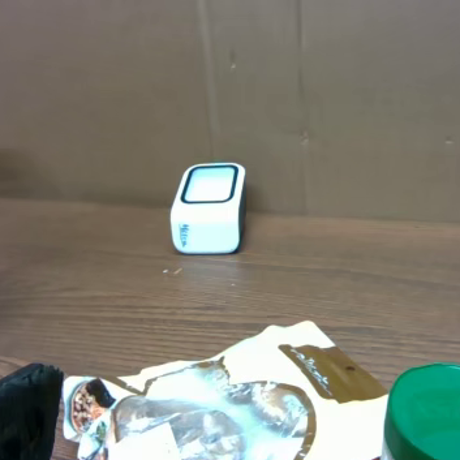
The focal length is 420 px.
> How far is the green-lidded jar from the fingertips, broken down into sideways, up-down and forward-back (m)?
Right: 0.076m / down: 0.097m / forward: 0.070m
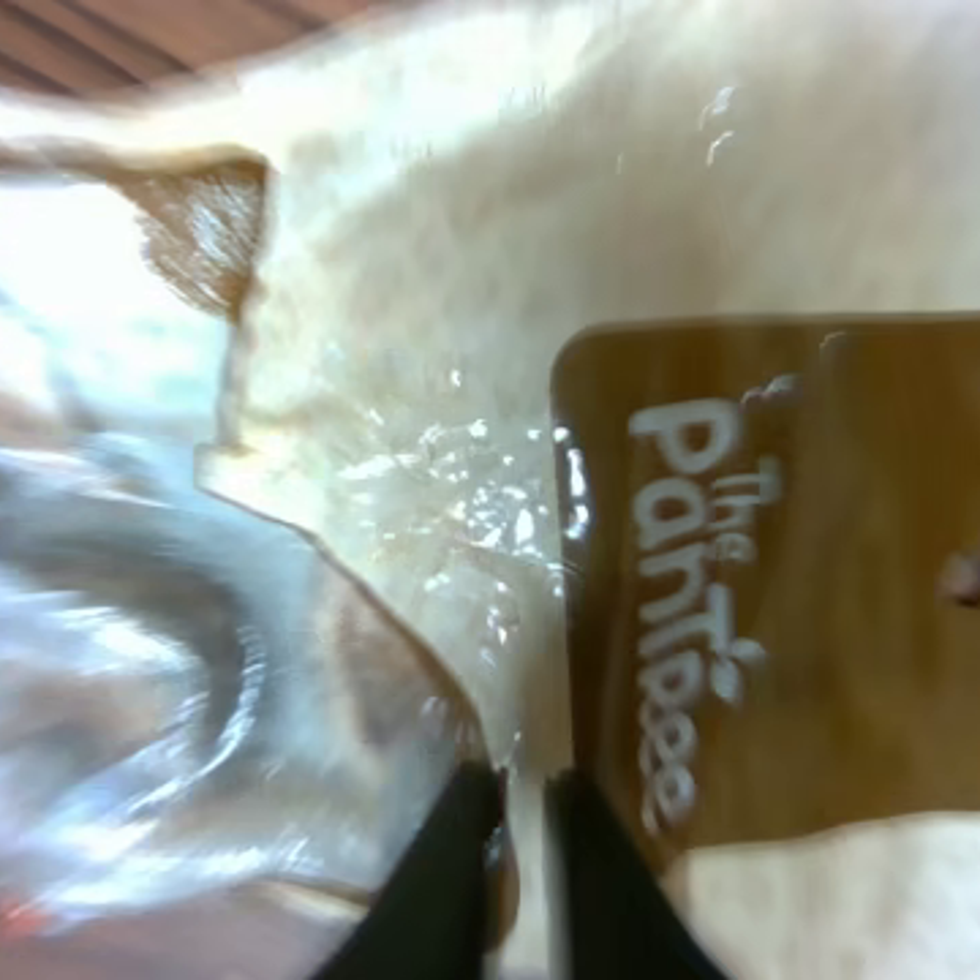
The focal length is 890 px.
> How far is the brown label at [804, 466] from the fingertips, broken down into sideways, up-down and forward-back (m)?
Right: 0.037m / up: 0.024m / forward: 0.039m
